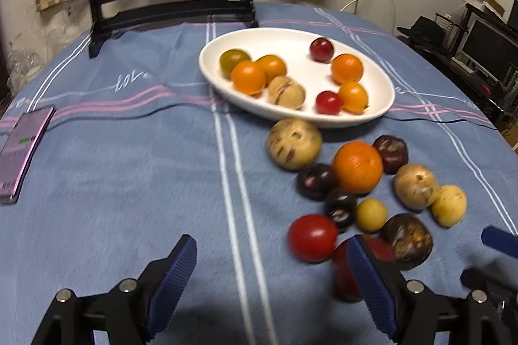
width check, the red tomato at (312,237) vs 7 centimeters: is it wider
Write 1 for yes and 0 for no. 0
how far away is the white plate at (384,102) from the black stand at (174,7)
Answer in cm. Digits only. 45.2
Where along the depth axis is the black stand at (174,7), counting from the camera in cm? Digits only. 39.8
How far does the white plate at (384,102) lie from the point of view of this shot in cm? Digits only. 26.1
